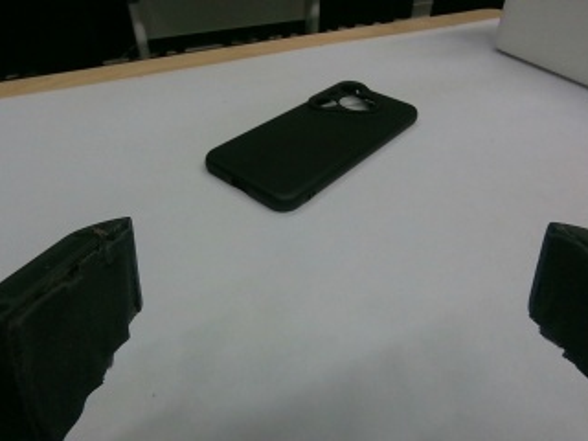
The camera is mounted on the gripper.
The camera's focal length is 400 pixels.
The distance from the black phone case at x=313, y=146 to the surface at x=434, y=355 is 157 millimeters.
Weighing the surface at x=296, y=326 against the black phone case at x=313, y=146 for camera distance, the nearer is the surface at x=296, y=326.
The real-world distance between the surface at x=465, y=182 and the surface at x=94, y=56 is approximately 1617 millimeters.
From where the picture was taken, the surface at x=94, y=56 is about 1495 millimeters away.
